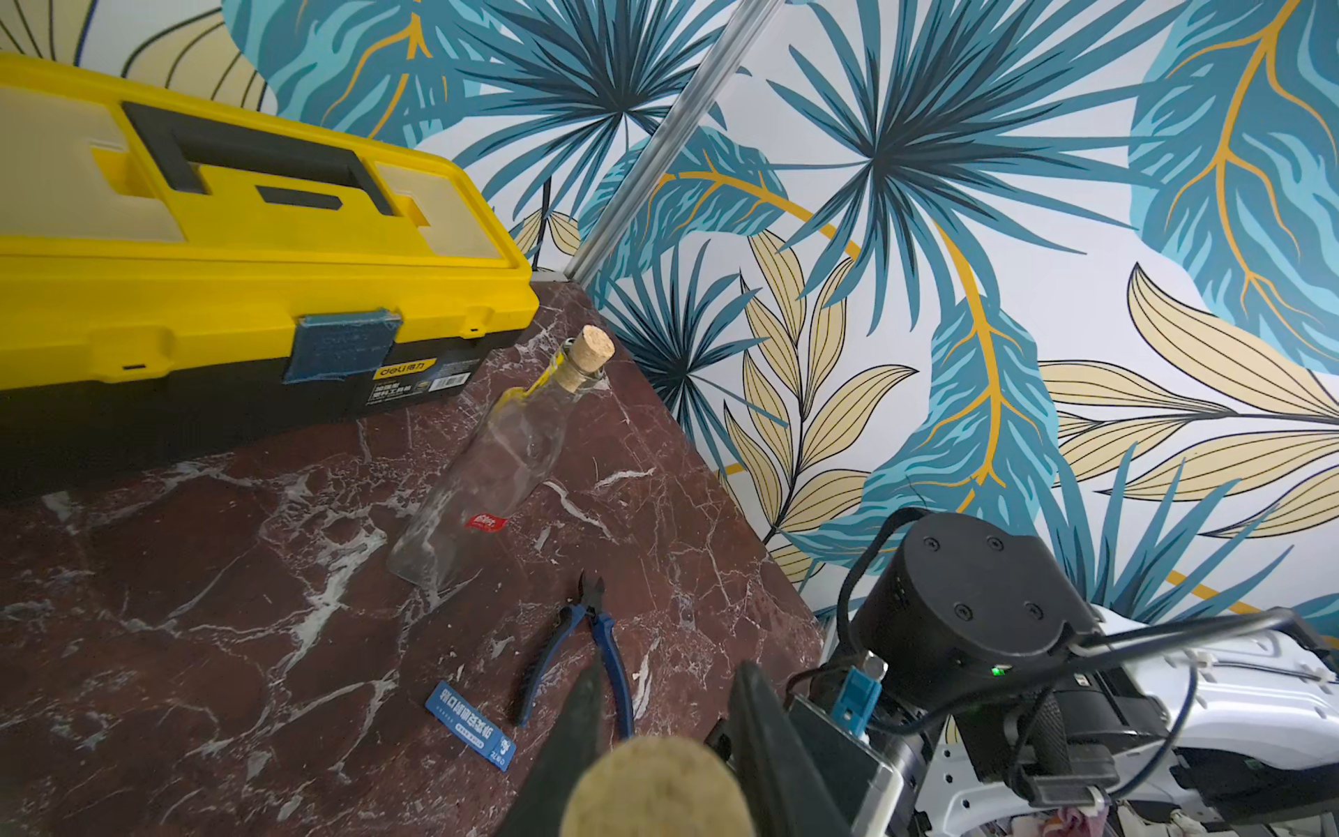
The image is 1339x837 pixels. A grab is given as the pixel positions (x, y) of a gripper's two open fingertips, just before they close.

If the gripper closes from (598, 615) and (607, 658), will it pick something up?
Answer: No

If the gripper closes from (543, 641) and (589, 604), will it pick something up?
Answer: No

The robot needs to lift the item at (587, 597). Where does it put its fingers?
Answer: [[546, 608], [567, 651]]

